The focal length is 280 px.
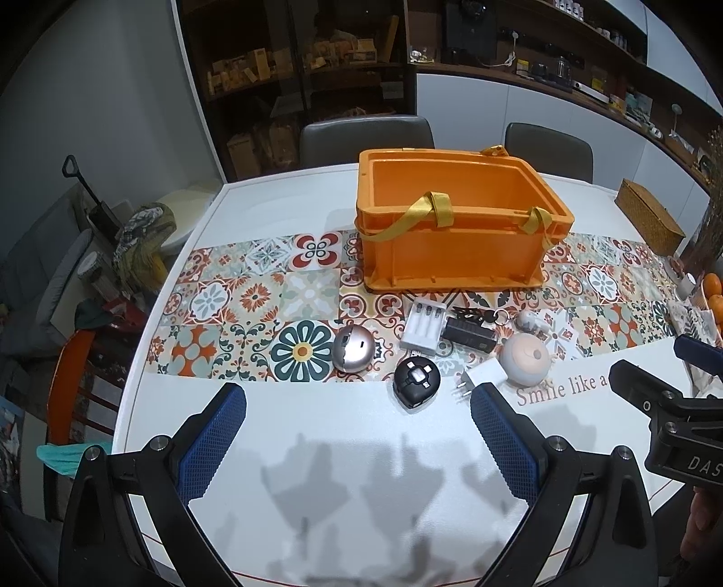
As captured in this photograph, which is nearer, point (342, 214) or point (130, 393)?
point (130, 393)

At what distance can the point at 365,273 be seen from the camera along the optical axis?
0.417m

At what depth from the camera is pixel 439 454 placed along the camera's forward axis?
27.3 centimetres

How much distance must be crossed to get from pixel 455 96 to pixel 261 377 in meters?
1.117

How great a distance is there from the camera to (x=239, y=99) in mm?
1007

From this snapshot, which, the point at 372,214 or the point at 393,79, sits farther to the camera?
the point at 393,79

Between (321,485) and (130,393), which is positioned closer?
(321,485)

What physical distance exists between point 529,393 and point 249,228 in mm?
593

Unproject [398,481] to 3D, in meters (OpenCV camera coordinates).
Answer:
(0.044, 0.191, 0.260)

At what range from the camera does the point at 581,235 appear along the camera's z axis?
0.470 metres

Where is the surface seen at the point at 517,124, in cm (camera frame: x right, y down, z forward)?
(46.8, -53.9, 58.6)

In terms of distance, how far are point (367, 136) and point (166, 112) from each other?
1279 mm

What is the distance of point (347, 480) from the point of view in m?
0.265

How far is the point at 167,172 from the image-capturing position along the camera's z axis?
1.265 metres

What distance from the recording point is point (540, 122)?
82.9 cm

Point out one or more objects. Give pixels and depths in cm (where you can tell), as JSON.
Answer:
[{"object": "white plug adapter", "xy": [479, 378]}, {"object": "pink round lamp", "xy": [527, 359], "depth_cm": 29.3}, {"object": "black round cable reel", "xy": [416, 380]}, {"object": "silver round gadget", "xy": [354, 349], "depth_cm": 33.0}, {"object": "white battery charger", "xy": [424, 326], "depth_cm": 36.6}, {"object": "empty orange crate", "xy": [457, 226], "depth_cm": 30.9}]

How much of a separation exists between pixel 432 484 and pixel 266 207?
62.4cm

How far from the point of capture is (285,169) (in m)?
1.191
